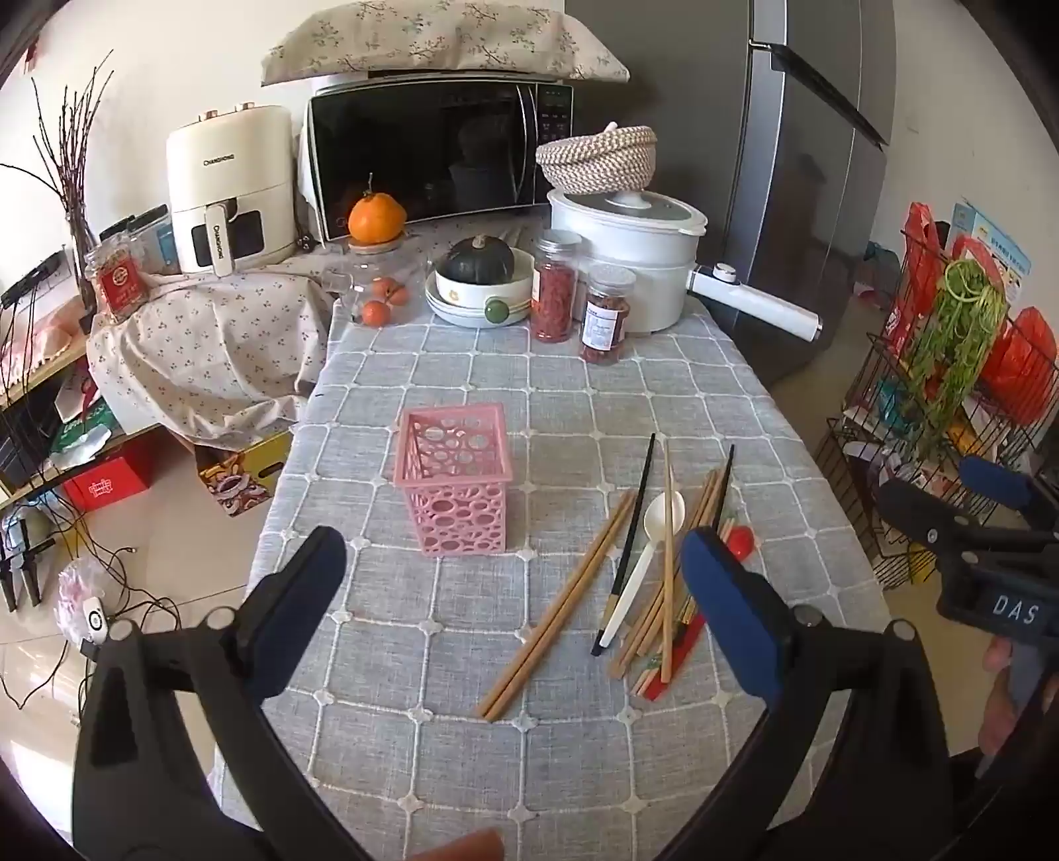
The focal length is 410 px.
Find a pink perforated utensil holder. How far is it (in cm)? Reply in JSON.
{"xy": [443, 509], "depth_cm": 27.4}
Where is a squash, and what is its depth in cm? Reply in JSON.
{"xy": [483, 258], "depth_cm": 52.9}
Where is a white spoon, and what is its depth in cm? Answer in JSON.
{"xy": [656, 512], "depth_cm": 33.8}
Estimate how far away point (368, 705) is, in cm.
21.8
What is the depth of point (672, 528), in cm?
32.4
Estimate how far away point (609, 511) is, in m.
0.352
